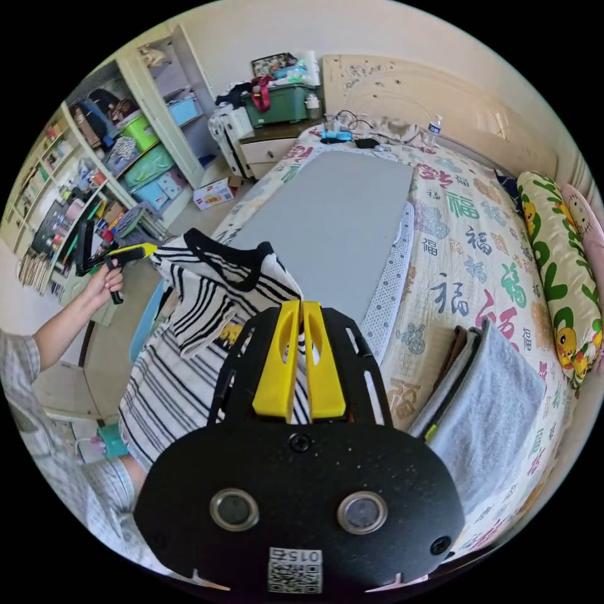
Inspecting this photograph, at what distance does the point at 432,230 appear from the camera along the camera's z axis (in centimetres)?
57.4

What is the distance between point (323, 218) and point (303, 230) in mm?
102

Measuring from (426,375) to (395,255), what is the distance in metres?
0.390

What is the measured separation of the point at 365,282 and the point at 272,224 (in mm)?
450

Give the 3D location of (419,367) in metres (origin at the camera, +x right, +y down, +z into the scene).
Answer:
(0.314, 0.164, 0.405)

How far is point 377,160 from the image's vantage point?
0.811 meters

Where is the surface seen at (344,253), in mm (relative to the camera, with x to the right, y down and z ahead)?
(135, -177, 570)

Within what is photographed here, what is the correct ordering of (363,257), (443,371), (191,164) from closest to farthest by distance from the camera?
(443,371) → (363,257) → (191,164)

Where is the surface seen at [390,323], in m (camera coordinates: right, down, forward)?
(0.243, 0.046, 0.464)

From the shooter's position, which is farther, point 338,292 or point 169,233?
point 169,233

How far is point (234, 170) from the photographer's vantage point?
180.4cm

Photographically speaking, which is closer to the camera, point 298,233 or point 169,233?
point 298,233

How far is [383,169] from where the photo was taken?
76.1cm

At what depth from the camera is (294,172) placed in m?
0.858

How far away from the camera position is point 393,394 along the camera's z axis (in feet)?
1.308

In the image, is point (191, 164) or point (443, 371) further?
point (191, 164)

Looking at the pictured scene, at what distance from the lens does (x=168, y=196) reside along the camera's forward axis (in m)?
1.942

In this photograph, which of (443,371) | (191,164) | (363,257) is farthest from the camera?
(191,164)

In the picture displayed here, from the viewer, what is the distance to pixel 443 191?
25.88 inches

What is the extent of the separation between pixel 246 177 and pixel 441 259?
2.389 m

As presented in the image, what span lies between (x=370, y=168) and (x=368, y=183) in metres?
0.188

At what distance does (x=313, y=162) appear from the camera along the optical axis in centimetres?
87.6

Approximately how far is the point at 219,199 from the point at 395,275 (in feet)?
7.634
